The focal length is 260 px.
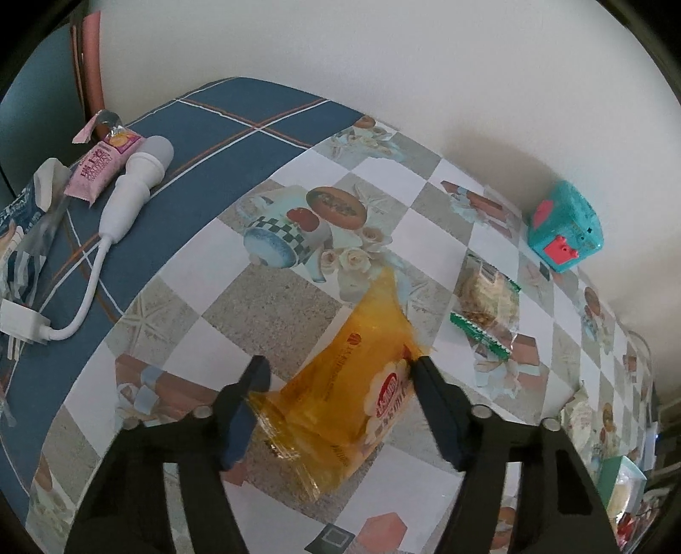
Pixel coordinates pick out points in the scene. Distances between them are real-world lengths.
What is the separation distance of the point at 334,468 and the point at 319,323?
89mm

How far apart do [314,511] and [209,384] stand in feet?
0.303

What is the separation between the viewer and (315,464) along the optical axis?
0.082 metres

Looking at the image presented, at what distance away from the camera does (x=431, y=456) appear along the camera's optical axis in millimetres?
132

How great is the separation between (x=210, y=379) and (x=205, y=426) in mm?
72

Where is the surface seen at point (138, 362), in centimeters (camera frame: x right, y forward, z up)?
(-12.0, 11.9, -4.1)

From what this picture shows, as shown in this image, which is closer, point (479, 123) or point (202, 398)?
point (202, 398)

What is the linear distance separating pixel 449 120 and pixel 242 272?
1.018ft

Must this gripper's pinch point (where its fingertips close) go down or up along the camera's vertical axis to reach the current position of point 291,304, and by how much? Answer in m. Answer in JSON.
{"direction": "up", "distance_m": 0.028}

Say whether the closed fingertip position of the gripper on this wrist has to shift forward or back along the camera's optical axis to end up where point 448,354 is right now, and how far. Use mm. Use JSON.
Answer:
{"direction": "forward", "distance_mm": 36}

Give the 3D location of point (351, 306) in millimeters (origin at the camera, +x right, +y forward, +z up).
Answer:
(8, 168, -9)

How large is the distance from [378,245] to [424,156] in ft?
0.560

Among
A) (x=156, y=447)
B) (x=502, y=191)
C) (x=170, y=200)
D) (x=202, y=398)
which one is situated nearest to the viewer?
(x=156, y=447)

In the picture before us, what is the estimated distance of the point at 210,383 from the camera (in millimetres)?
127

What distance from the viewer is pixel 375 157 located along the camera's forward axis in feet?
0.832

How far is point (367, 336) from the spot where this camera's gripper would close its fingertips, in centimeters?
2.8

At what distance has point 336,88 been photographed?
0.973ft

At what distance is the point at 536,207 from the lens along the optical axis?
0.272 metres

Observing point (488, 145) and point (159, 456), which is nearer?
point (159, 456)

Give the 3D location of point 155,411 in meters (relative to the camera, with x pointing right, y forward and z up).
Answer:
(-0.104, 0.110, -0.067)

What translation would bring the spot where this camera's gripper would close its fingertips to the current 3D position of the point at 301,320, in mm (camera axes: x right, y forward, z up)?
(-22, 25, 18)

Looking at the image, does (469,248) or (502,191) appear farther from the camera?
(502,191)

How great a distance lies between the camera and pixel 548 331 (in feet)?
0.659

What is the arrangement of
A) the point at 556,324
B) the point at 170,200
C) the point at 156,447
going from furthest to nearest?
the point at 556,324 > the point at 170,200 > the point at 156,447

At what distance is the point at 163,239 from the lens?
0.519ft

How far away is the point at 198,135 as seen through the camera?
22.2cm

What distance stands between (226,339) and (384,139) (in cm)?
27.9
